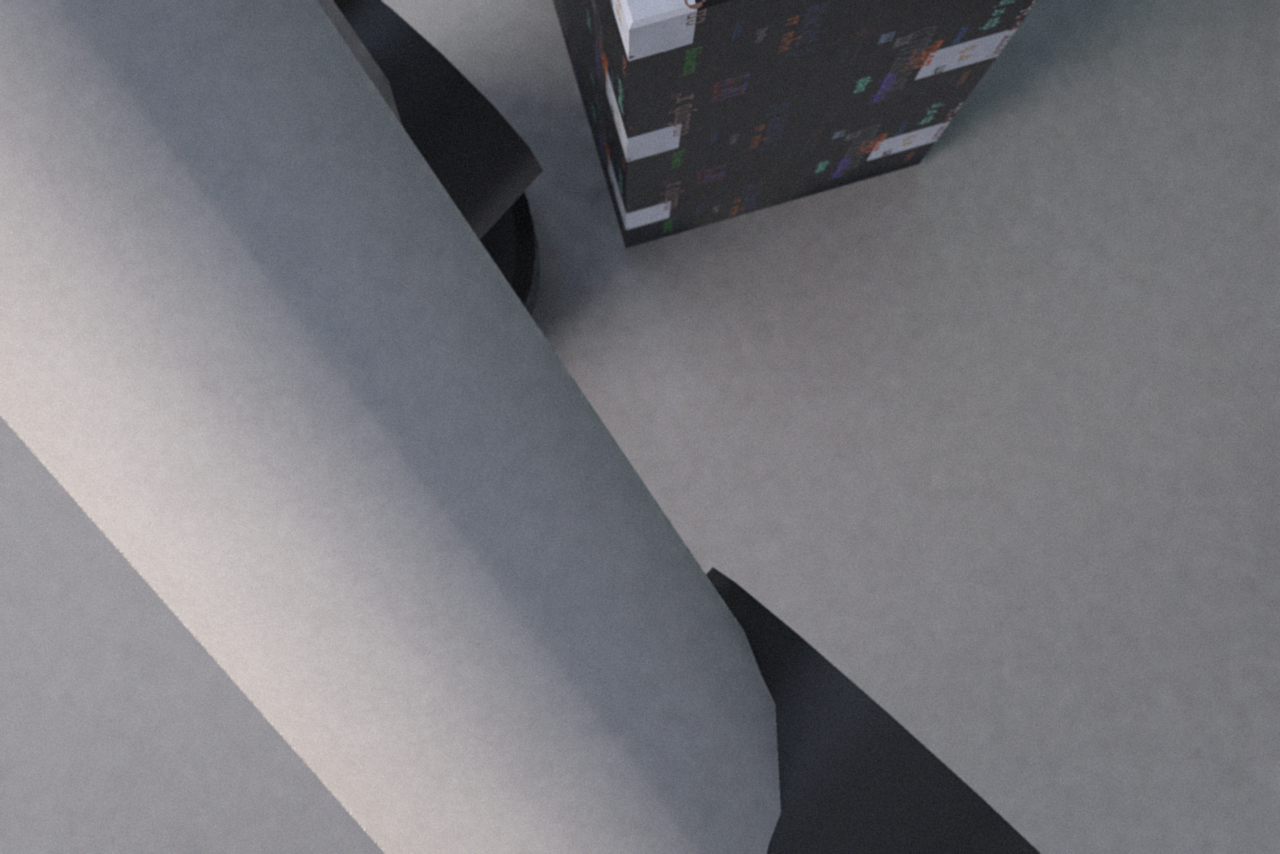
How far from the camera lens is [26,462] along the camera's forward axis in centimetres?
47.7

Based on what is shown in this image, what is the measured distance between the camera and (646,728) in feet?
0.617

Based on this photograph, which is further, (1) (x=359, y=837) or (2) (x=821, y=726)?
(1) (x=359, y=837)

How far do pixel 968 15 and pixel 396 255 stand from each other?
0.199m

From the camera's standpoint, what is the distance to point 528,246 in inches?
17.70

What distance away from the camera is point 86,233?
0.499 feet

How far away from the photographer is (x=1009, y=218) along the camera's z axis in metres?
0.484

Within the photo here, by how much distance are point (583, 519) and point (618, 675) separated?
0.015 m

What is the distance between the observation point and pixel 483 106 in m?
0.359

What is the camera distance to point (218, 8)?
154 mm

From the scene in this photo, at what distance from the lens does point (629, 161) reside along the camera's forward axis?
38.1cm

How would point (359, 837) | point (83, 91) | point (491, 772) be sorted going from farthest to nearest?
point (359, 837) > point (491, 772) > point (83, 91)

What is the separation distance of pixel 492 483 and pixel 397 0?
0.333 m

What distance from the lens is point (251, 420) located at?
0.162 metres

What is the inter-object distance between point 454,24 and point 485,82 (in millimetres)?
16

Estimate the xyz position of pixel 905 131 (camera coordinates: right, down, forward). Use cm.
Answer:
(5.7, -6.3, 43.5)

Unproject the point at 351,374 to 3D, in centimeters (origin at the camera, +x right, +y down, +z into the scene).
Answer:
(-2.3, -0.4, 16.4)

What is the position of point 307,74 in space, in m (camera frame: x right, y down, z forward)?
(-0.027, -0.028, 0.162)

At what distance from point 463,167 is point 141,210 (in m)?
0.212

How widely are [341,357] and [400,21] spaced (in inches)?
8.02

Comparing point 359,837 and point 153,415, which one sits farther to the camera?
point 359,837

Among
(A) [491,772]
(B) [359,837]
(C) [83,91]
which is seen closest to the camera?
(C) [83,91]

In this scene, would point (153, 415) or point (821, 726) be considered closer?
point (153, 415)
